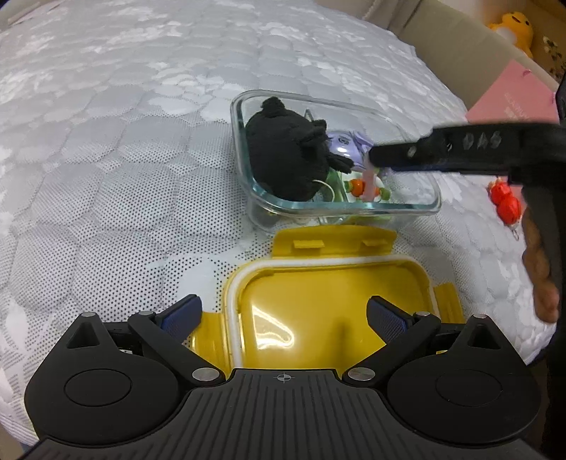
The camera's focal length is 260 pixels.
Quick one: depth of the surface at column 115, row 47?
Approximately 307 mm
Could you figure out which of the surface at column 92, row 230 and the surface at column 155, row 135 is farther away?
The surface at column 155, row 135
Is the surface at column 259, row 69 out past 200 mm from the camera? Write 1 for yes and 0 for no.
1
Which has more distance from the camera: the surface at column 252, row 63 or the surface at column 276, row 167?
The surface at column 252, row 63
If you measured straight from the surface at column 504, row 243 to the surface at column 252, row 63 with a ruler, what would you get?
Approximately 506 mm
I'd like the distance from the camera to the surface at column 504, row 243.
Approximately 325 mm
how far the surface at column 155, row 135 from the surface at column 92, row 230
Approximately 116 mm
